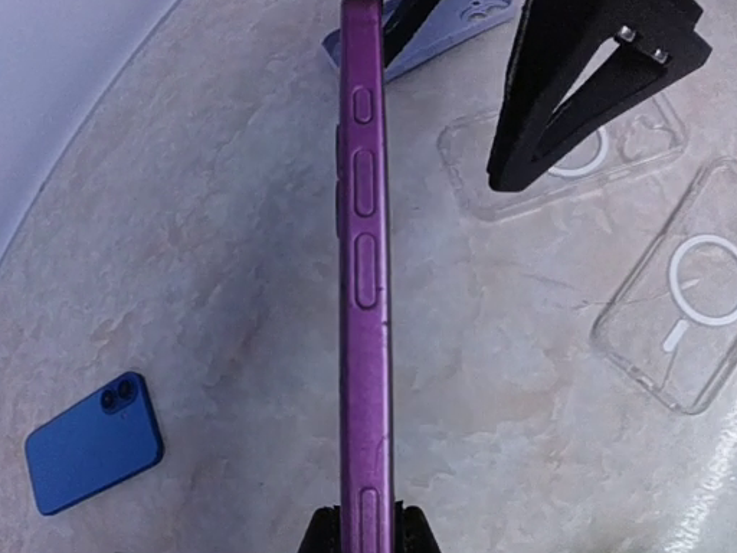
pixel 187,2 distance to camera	0.50 metres
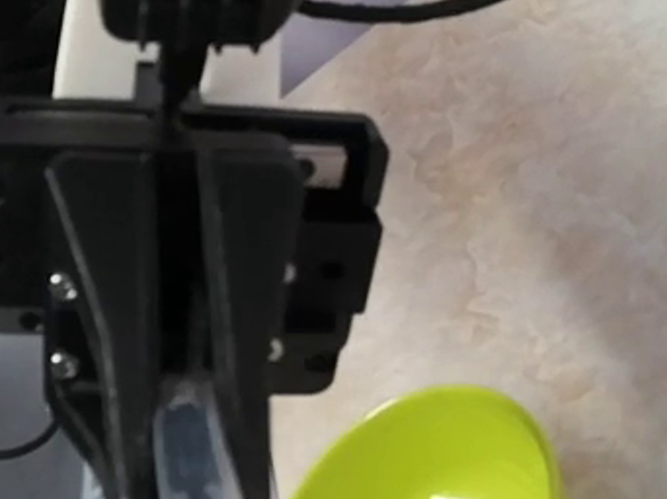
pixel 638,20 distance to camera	0.50 metres
